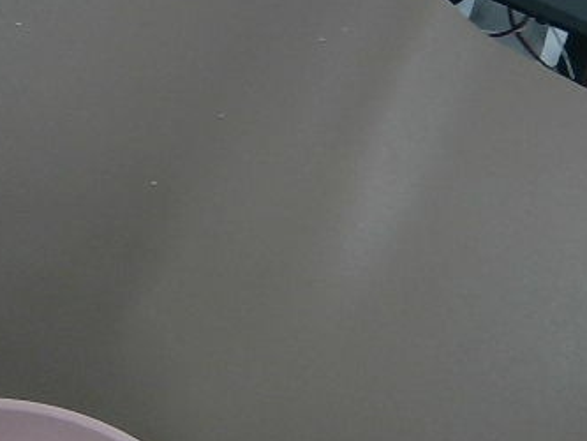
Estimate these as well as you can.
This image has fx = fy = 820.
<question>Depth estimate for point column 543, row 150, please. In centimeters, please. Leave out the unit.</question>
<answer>49.0</answer>
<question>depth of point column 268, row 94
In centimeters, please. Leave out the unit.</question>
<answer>46.5</answer>
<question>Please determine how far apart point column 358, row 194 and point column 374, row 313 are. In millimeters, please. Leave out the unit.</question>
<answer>69</answer>
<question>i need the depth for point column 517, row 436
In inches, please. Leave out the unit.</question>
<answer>15.8</answer>
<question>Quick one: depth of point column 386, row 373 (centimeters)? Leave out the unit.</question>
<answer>40.2</answer>
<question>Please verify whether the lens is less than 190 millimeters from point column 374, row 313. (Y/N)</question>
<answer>N</answer>
